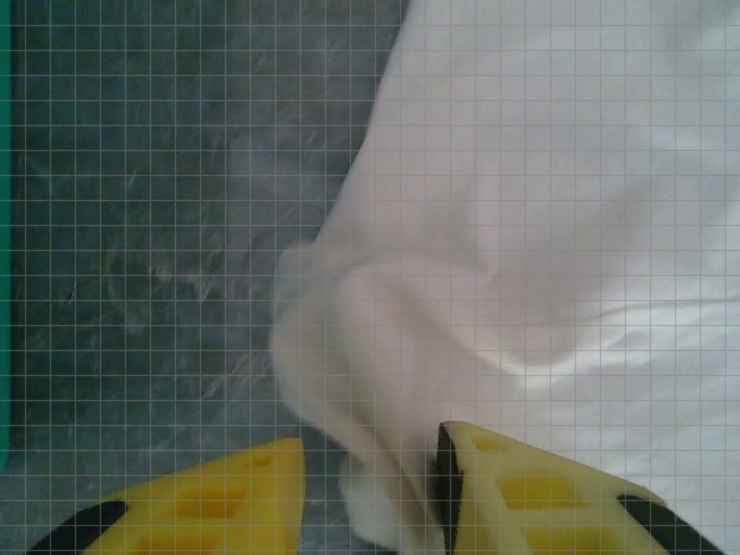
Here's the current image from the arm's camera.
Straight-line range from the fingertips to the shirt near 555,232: 9 cm.
